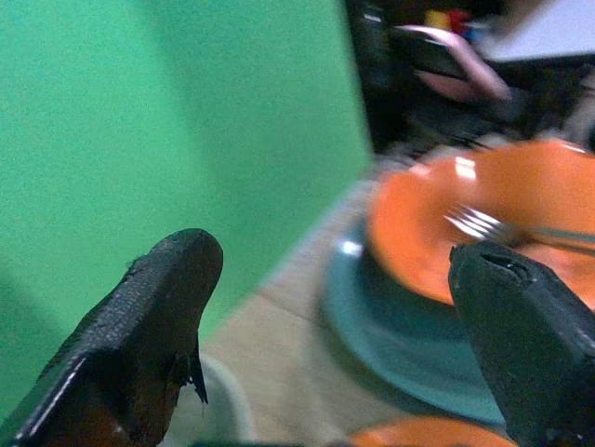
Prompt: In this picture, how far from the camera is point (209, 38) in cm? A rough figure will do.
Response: 27 cm

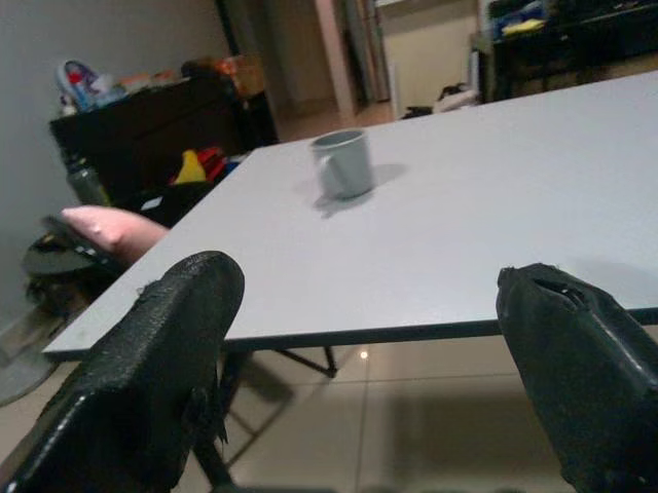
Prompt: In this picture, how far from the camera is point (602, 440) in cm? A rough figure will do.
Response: 7 cm

